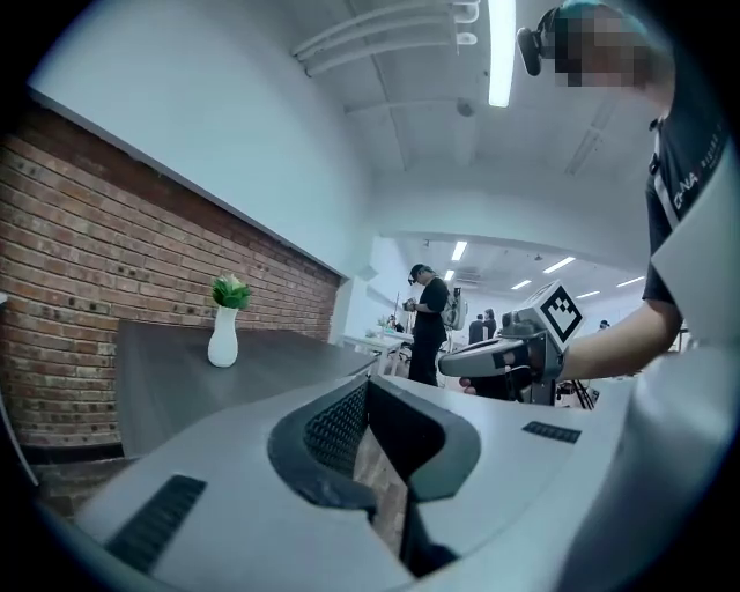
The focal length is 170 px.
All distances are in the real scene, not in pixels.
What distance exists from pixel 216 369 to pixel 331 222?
4.969 ft

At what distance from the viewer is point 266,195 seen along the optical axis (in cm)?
91.2

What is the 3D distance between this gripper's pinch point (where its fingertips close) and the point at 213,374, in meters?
0.599

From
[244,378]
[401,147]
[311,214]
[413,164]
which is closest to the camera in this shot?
[244,378]

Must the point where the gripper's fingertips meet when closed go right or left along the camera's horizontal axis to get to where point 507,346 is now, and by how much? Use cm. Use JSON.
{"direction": "right", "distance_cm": 14.4}

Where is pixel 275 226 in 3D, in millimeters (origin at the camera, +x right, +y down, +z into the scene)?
(-608, -444, 1027)

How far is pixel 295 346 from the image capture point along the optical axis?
0.995 meters

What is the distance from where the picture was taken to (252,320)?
108.8 centimetres

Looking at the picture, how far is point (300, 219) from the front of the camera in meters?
1.223

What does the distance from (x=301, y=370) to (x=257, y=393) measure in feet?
0.872

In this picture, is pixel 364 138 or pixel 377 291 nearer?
pixel 364 138

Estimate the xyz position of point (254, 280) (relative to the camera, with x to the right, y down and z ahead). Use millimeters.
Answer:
(-779, -90, 1076)

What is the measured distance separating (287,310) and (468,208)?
7.406ft

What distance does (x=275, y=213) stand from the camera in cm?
100.8

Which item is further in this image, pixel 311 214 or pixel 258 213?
pixel 311 214

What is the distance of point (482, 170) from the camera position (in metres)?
1.813

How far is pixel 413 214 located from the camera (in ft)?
6.773

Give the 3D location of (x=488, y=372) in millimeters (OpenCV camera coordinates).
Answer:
(131, 87, 160)

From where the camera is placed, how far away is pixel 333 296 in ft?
6.801

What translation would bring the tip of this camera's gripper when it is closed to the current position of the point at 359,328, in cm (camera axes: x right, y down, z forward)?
(-13.6, 42.7, 222.0)

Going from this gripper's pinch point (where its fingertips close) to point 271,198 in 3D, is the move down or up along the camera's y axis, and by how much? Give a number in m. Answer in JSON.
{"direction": "up", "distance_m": 0.661}

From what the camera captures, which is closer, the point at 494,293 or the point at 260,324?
the point at 260,324

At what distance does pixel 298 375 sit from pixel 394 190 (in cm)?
249.2

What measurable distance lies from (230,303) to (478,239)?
2272 mm

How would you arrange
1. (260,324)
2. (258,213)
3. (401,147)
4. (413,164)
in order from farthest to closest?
1. (413,164)
2. (401,147)
3. (260,324)
4. (258,213)

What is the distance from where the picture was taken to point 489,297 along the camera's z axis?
4.885 metres

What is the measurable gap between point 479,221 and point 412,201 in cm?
87.8
